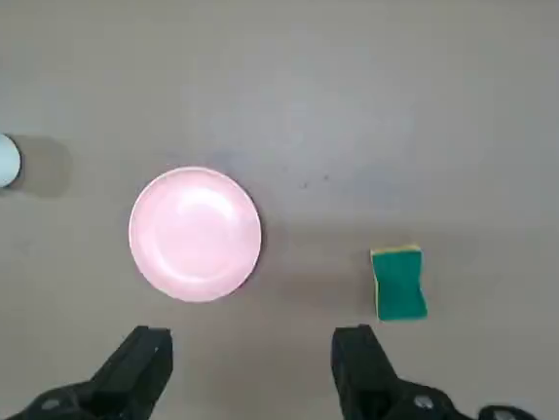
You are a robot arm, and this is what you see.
The camera is separated from pixel x=245, y=310 by fifty-eight centimetres.
Seen from the camera, pixel x=249, y=148 lies at a depth of fifty-five centimetres.
The z-distance from the camera to pixel x=260, y=148 is fifty-five centimetres.
From the lens, pixel x=152, y=204 is about fifty-seven centimetres away.
The distance between the camera and pixel x=221, y=413 comes out to sixty centimetres.
From where the picture was taken, pixel x=146, y=105 is about fifty-six centimetres away.
